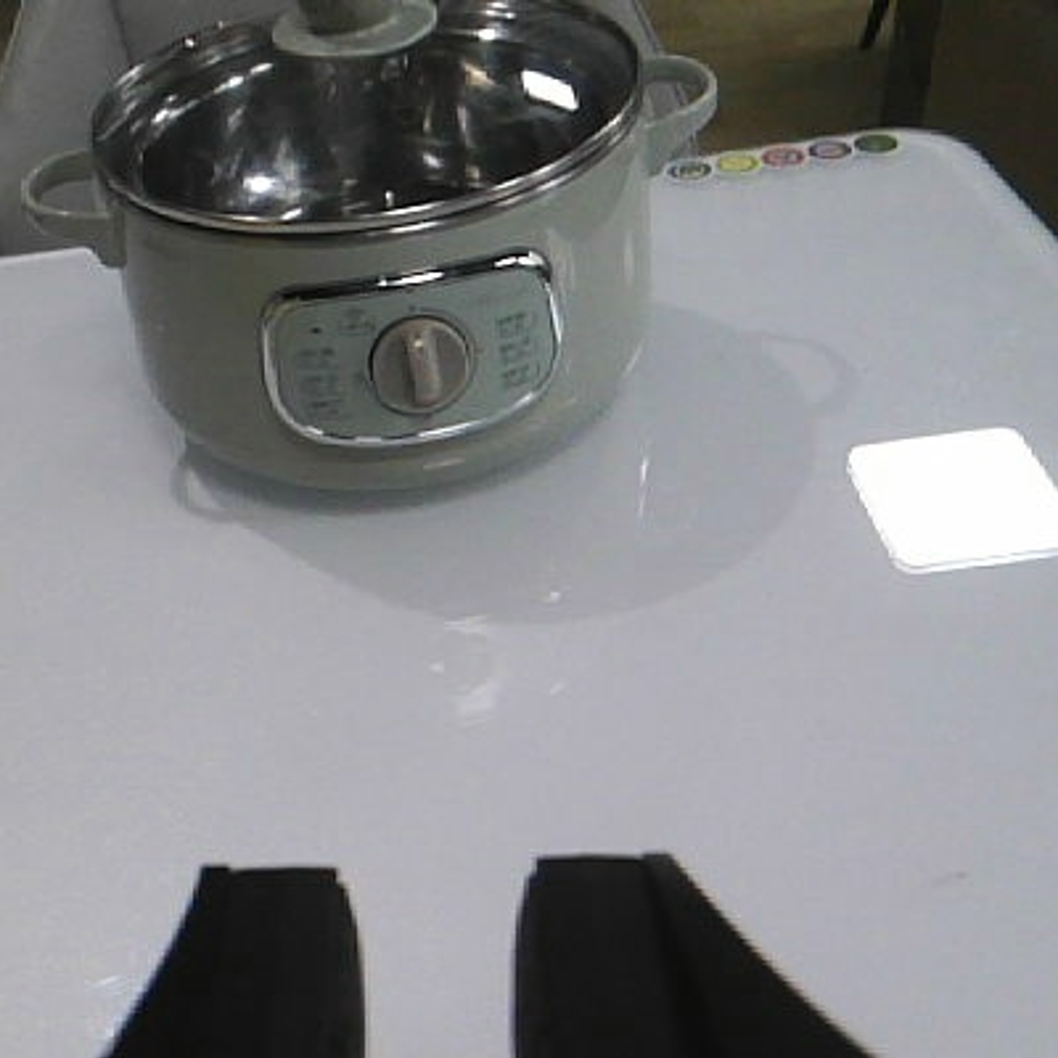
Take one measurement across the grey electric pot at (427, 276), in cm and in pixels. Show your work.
Physical span ≈ 24.0 cm
Edge pixels: (85, 244), (646, 244)
Span in the image = 646 − 85 = 561 px
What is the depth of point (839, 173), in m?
0.761
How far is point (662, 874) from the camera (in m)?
0.112
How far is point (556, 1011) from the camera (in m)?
0.095
